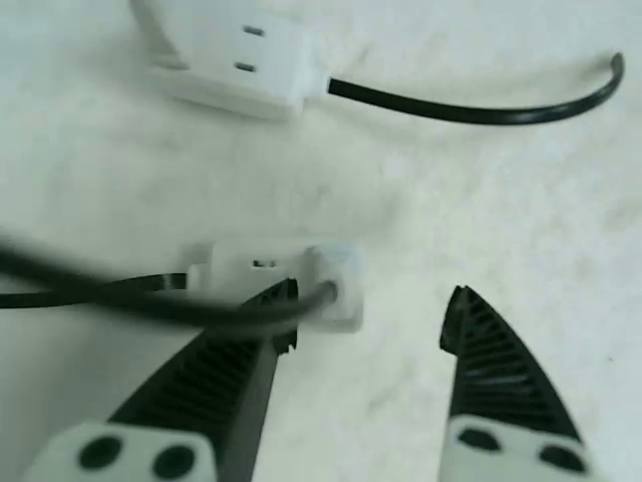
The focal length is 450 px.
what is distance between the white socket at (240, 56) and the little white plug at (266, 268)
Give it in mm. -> 67 millimetres.
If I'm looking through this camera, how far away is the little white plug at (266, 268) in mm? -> 151 millimetres.
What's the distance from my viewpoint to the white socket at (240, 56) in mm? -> 140 millimetres.
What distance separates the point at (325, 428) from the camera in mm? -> 152 millimetres.
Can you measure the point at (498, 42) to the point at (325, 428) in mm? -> 148 millimetres.
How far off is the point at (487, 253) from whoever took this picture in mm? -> 158 millimetres.
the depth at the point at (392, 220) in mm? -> 158 millimetres.
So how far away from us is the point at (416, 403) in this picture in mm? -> 154 millimetres.
